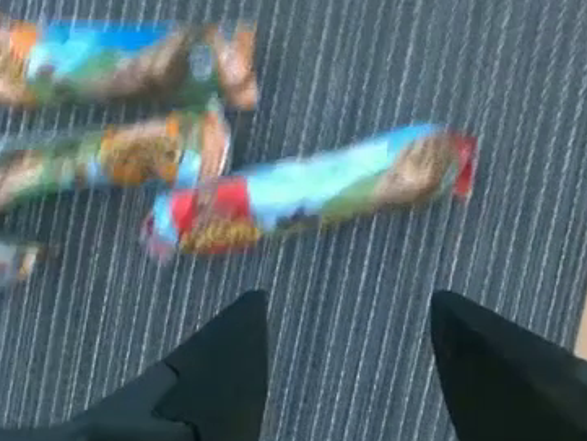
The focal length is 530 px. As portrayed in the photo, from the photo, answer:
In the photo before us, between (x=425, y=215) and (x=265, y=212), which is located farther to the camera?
(x=425, y=215)

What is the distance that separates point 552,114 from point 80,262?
210 mm

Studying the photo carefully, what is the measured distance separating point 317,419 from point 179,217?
105 millimetres

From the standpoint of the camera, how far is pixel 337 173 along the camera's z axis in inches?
7.79

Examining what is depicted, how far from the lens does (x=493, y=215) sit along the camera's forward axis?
0.716 ft

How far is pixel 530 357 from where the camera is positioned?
75 millimetres

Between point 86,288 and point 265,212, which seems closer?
point 265,212

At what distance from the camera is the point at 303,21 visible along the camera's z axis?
22.3 centimetres

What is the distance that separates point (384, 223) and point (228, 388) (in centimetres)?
15.3

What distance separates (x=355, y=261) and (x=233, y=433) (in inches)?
5.74

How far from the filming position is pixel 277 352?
22.7 centimetres

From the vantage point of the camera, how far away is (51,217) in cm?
23.3

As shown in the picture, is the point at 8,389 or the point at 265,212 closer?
the point at 265,212

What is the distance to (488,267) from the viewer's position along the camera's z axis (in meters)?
0.219

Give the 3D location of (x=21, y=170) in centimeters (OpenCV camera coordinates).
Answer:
(-10.6, -2.0, 20.6)

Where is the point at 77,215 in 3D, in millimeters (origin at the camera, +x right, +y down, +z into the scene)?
(-95, -2, 232)

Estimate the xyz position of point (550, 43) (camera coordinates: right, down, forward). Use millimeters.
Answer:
(104, -72, 215)

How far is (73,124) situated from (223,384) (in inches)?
7.47

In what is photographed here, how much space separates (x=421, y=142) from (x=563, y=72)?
0.071m

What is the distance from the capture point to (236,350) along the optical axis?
83 mm

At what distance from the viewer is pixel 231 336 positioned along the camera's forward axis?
8.1 centimetres
